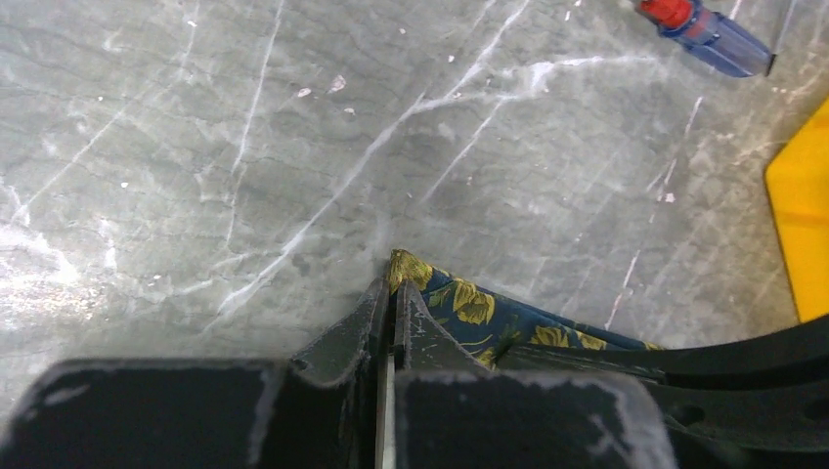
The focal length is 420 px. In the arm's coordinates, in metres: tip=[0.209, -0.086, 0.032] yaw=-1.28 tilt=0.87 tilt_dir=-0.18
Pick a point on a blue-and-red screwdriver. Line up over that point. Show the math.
Blue-and-red screwdriver: at (715, 39)
Spot straight below the gripper: (369, 273)
Offset right in the picture ≈ 0.183 m
Offset up in the picture ≈ 0.112 m
Picture right, in the arm's axes = (cos(yaw), sin(yaw)) = (cos(-1.28), sin(-1.28)) = (0.287, -0.958)
Picture up, in the arm's axes = (-sin(yaw), cos(yaw)) = (0.958, 0.287)
Move = offset right * picture right + offset up * picture up = 0.183 * (0.287, -0.958) + 0.112 * (0.958, 0.287) = (0.160, -0.143) m
Goal = tip + move = (0.209, -0.086) + (0.160, -0.143) = (0.369, -0.229) m
Length of the move = sqrt(0.160^2 + (-0.143)^2) = 0.215 m
Lined up already (within 0.02 m)? 0.215 >= 0.02, so no
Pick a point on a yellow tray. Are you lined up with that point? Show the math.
Yellow tray: at (799, 168)
Spot straight below the gripper: (369, 273)
Offset right in the picture ≈ 0.286 m
Offset up in the picture ≈ 0.049 m
Picture right, in the arm's axes = (cos(yaw), sin(yaw)) = (cos(-1.28), sin(-1.28)) = (0.287, -0.958)
Picture up, in the arm's axes = (-sin(yaw), cos(yaw)) = (0.958, 0.287)
Move = offset right * picture right + offset up * picture up = 0.286 * (0.287, -0.958) + 0.049 * (0.958, 0.287) = (0.129, -0.260) m
Goal = tip + move = (0.209, -0.086) + (0.129, -0.260) = (0.338, -0.346) m
Length of the move = sqrt(0.129^2 + (-0.260)^2) = 0.290 m
Lined up (within 0.02 m)? 0.290 >= 0.02, so no
